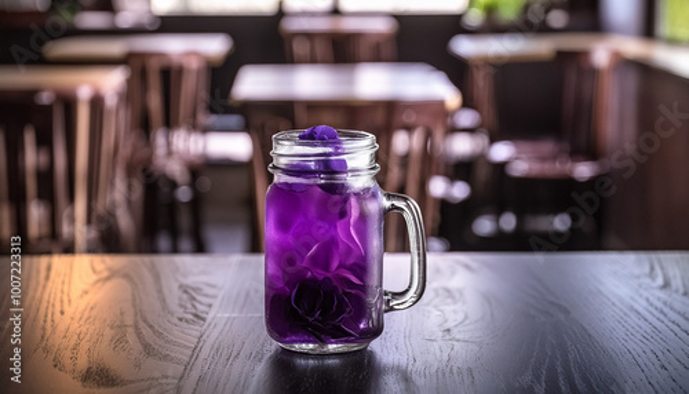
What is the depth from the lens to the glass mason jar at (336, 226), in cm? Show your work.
Opposite edges: (341, 129), (341, 352)
Physical span across the line of sight ≈ 17.7 cm
Span in the image = 352 - 129 = 223 px
Focal length ≈ 1010 px
Depth = focal length × physical span / span in the image = 1010 × 17.7 / 223 = 80.2 cm
